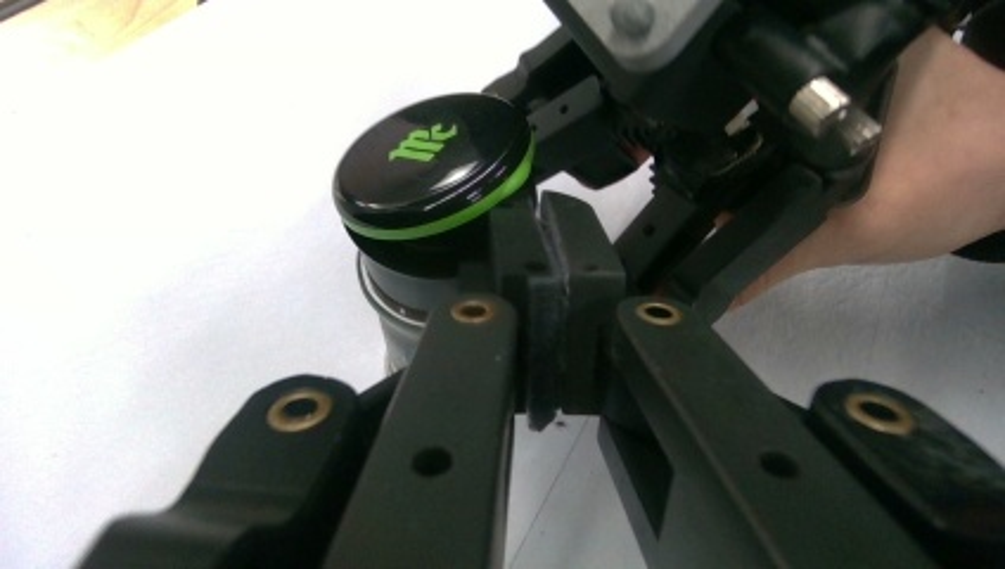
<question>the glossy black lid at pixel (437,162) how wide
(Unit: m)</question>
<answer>0.044 meters</answer>
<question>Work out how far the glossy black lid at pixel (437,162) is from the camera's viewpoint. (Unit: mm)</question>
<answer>107 millimeters</answer>
